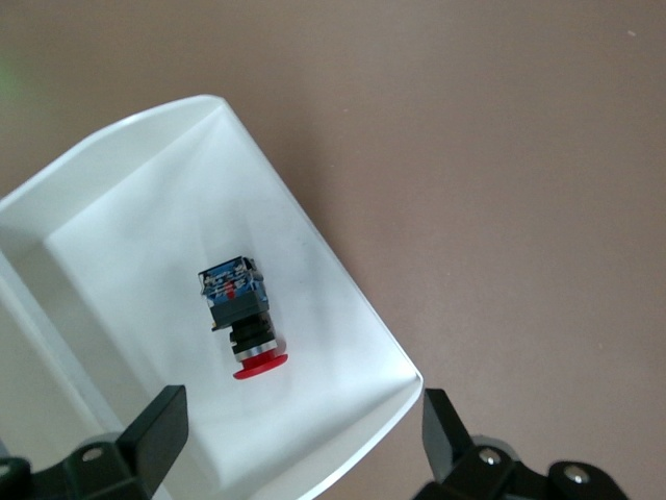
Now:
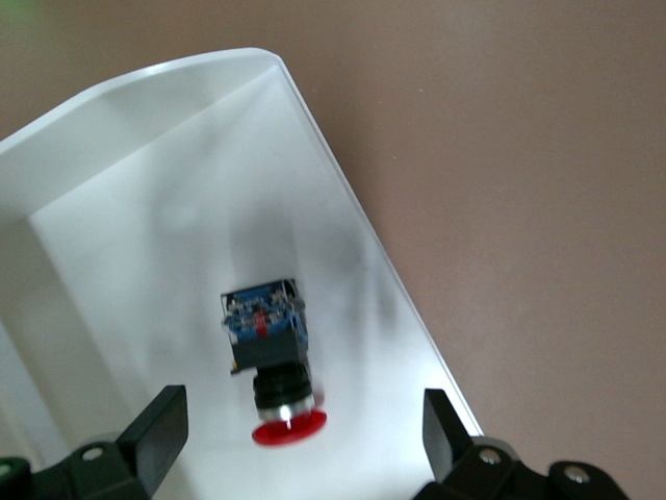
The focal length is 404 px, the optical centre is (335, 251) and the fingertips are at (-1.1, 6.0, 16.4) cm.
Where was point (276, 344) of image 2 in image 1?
[242, 303]
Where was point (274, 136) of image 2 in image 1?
[225, 158]
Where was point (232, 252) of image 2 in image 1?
[204, 246]
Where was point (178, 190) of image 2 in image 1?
[155, 207]
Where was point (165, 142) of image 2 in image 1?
[141, 174]
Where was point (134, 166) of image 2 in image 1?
[119, 194]
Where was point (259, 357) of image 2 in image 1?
[231, 314]
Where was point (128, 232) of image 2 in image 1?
[122, 242]
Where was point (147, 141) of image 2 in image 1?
[126, 175]
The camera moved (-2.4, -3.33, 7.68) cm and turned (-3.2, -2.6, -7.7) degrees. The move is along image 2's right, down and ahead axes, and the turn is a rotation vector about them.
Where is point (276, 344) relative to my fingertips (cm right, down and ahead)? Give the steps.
In image 1: (242, 303)
Lens distortion: small
Corrected for the turn = (242, 303) rotated by (3.2, 2.6, 7.7) degrees = (257, 268)
Shift in y = 268 - 344 = -76 px
Pixels from centre = 268 - 251 = 17 px
Depth = (focal length * move down - pixels from centre * move ahead) / shift = (404 * (-3.33) - 17 * 7.68) / (-76) = (-1345.32 - 130.56) / (-76) = -1475.88 / (-76) = 19.4 cm
Right of the camera = (x - centre x) * depth / focal length = (276 - 335) * 19.4 / 404 = -2.8 cm
Down from the camera = (y - centre y) * depth / focal length = (344 - 251) * 19.4 / 404 = 4.5 cm
From the fingertips = (right, down, depth) - fingertips = (-2.8, 4.5, 19.4) - (-1.1, 6.0, 16.4) = (-1.7, -1.5, 3.0) cm
If I closed now, would that point be between the fingertips? no
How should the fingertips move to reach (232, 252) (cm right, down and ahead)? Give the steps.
In image 1: (204, 246)
Lens distortion: small
Corrected for the turn = (204, 246) rotated by (3.2, 2.6, 7.7) degrees = (227, 208)
Shift in y = 208 - 252 = -44 px
Pixels from centre = 208 - 251 = -43 px
Depth = (focal length * move down - pixels from centre * move ahead) / shift = (404 * (-3.33) - (-43) * 7.68) / (-44) = (-1345.32 - (-330.24)) / (-44) = -1015.08 / (-44) = 23.1 cm
Right of the camera = (x - centre x) * depth / focal length = (232 - 335) * 23.1 / 404 = -5.9 cm
Down from the camera = (y - centre y) * depth / focal length = (252 - 251) * 23.1 / 404 = 0.1 cm
From the fingertips = (right, down, depth) - fingertips = (-5.9, 0.1, 23.1) - (-1.1, 6.0, 16.4) = (-4.8, -5.9, 6.7) cm
If I closed now, would that point be between the fingertips? no
